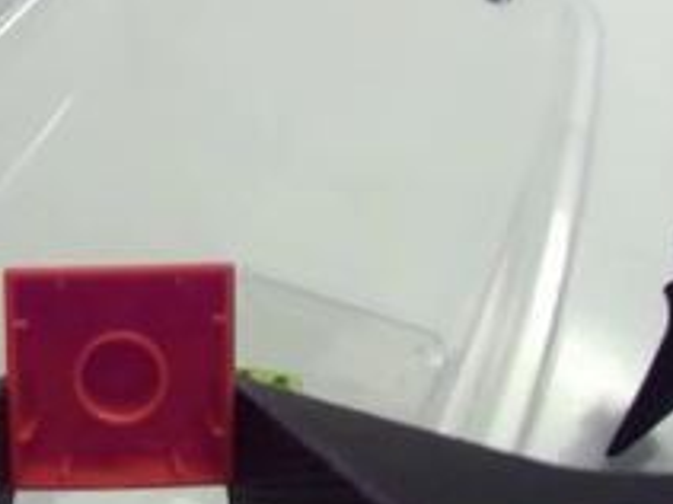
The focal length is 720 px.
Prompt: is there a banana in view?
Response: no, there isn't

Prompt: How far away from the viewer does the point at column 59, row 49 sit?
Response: 23.4 cm

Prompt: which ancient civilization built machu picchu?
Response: the inca built machu picchu in the 15th century.

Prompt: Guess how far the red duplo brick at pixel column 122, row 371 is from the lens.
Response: 9.9 cm

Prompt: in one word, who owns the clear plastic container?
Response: unknown

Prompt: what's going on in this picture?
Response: a hollow red plastic block is held up close to the camera over a clear plastic container on a white surface.

